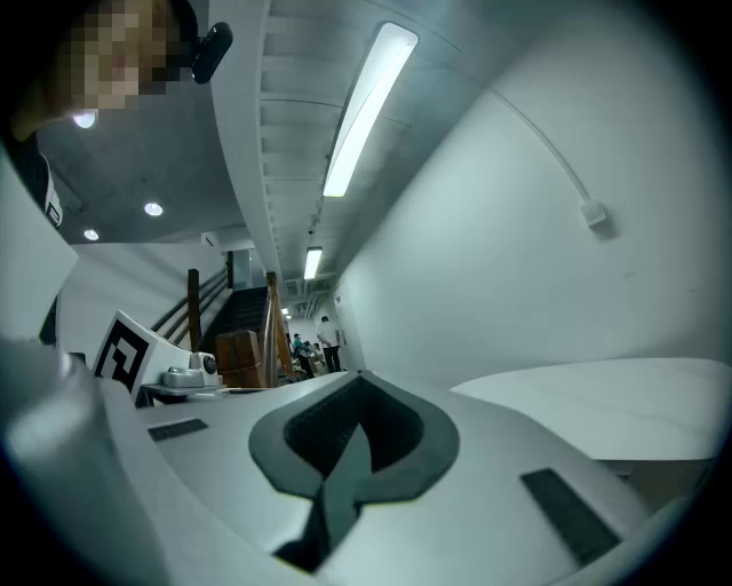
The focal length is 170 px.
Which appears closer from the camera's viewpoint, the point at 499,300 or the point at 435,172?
the point at 499,300

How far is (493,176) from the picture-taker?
68.1cm

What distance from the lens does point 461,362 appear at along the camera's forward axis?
3.545 feet

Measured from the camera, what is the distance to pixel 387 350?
2.08 m

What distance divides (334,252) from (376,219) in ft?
4.95

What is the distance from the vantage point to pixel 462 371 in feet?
3.53

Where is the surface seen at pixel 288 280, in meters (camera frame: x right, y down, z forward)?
(-1.612, -0.174, 3.432)

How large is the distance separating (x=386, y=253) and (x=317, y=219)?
101.0cm

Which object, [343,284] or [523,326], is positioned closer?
[523,326]

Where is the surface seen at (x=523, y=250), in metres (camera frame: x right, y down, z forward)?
(0.743, -0.186, 0.641)

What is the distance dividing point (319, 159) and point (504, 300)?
67.02 inches

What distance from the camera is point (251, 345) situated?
2.158 ft

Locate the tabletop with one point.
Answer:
[606,406]

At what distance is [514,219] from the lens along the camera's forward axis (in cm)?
64.9

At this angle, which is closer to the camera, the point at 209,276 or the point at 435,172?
the point at 435,172

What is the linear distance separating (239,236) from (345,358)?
5.17 meters

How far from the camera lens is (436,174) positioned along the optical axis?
3.312 feet

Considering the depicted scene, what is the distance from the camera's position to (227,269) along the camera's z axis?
14.090 feet
